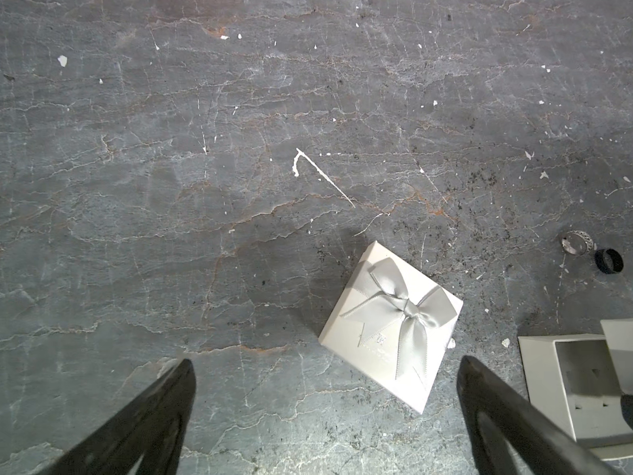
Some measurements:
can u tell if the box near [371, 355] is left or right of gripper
right

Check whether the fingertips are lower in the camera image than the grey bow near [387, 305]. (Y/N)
Y

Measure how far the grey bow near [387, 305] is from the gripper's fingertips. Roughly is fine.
3 inches

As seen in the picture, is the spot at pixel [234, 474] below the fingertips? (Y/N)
Y

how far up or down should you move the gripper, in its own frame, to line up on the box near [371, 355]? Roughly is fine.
2 inches down

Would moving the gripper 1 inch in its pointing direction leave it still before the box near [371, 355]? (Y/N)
Y

